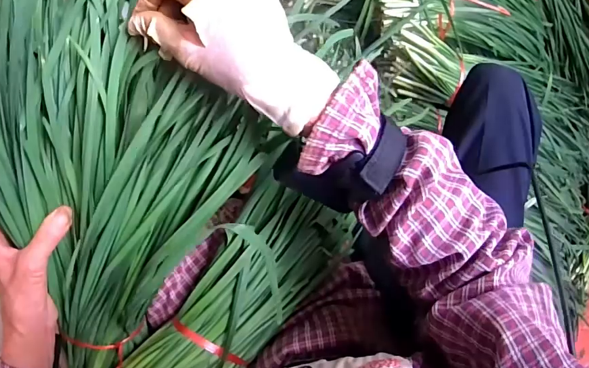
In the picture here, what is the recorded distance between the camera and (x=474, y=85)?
1.650 ft

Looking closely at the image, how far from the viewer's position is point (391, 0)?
0.61 meters

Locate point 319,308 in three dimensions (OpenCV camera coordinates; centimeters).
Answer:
(3.3, 13.1, 43.6)

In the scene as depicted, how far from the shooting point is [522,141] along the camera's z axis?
0.45 meters

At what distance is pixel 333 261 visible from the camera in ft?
1.51

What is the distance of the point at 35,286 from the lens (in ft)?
0.92

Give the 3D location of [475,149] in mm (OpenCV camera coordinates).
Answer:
(222, -35, 464)

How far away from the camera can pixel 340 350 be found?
374 mm

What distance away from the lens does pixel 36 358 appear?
0.28m

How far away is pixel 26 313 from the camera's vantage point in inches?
10.81

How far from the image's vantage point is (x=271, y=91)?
0.25 metres
